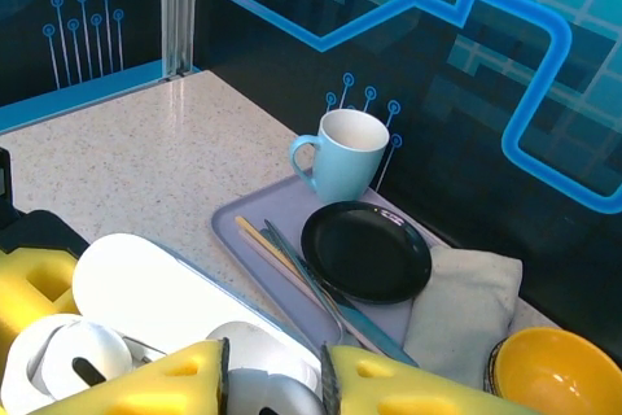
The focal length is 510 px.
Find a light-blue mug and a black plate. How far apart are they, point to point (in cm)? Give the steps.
Light-blue mug: pixel (351, 140), depth ≈ 63.1 cm
Black plate: pixel (363, 248), depth ≈ 58.7 cm
Gap across the image ≈ 12.8 cm
Depth gap = 63.1 - 58.7 = 4.4 cm
Distance = sqrt(gap across the image^2 + depth gap^2) = sqrt(12.8^2 + 4.4^2) = 13.5 cm
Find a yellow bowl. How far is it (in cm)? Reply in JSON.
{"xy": [547, 370], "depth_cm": 45.5}
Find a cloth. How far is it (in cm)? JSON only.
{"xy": [464, 311], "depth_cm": 51.4}
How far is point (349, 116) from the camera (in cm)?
62.6
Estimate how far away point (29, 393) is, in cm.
9.4
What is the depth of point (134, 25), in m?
0.81
